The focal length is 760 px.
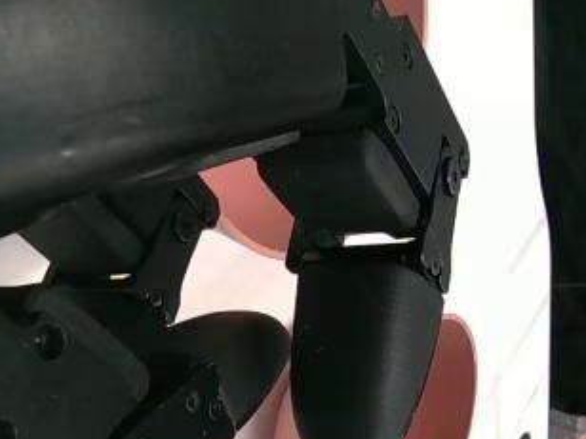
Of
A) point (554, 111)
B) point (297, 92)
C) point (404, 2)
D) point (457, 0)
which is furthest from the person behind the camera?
point (554, 111)

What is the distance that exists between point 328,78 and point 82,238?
0.157ft

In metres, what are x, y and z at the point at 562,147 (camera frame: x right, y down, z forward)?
(0.316, -0.085, 0.875)

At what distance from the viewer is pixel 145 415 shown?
9.4 centimetres

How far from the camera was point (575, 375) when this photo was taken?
104.5 centimetres

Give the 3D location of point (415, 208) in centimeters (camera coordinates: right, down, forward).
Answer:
(2.1, -0.2, 12.7)

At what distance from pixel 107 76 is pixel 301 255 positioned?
77 mm

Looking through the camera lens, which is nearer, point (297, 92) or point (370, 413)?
point (297, 92)

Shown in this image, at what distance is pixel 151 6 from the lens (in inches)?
2.69

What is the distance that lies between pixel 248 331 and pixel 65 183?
0.220ft

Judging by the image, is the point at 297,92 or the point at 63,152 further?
the point at 297,92

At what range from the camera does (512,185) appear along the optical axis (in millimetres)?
516

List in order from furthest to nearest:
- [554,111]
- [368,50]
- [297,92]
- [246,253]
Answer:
[554,111] > [246,253] > [368,50] > [297,92]

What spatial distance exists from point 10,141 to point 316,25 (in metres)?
0.04

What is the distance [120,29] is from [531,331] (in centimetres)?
61.5

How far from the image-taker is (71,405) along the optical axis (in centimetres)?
8.5

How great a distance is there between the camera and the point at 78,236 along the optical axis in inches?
4.55

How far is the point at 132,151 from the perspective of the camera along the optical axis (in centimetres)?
6.7

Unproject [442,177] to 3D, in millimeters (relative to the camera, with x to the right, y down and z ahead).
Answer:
(26, -7, 130)

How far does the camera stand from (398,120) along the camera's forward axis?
118 millimetres

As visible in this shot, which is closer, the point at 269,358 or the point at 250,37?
the point at 250,37

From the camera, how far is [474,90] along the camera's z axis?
0.43 metres

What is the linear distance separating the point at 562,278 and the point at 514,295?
1.465 feet
